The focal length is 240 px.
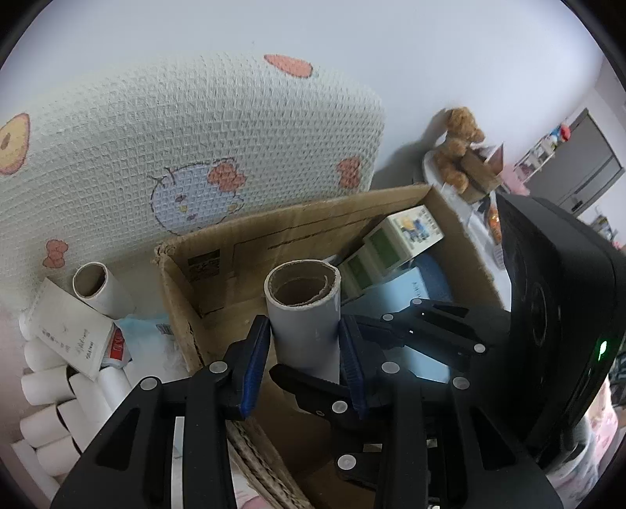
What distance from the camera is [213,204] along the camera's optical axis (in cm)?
24.5

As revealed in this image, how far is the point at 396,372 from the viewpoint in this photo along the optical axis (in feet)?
0.24

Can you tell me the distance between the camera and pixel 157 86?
0.366 ft

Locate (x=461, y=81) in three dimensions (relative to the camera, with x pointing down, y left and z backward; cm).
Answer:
(-45.3, -38.9, -38.6)

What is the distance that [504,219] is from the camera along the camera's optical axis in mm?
79

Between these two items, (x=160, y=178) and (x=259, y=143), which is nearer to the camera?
(x=160, y=178)

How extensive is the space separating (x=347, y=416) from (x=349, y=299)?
0.20m

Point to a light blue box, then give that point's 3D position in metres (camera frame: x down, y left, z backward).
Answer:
(395, 294), at (0.032, -0.081, -0.210)

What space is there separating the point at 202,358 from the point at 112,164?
16.3 cm

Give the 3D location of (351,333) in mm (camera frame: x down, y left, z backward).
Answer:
(33, -20, -103)

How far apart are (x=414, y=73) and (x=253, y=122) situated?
15.61 inches

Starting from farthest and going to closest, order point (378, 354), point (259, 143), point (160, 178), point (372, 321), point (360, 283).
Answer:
1. point (360, 283)
2. point (259, 143)
3. point (160, 178)
4. point (372, 321)
5. point (378, 354)

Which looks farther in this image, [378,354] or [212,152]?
[212,152]

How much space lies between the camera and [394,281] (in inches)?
8.34

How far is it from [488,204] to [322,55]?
0.60 meters

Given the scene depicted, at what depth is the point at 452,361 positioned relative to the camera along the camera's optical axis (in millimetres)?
108

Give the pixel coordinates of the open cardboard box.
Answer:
(297, 231)

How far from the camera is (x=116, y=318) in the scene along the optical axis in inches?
7.77

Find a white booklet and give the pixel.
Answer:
(69, 333)

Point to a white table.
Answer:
[430,168]

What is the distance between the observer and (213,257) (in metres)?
0.14
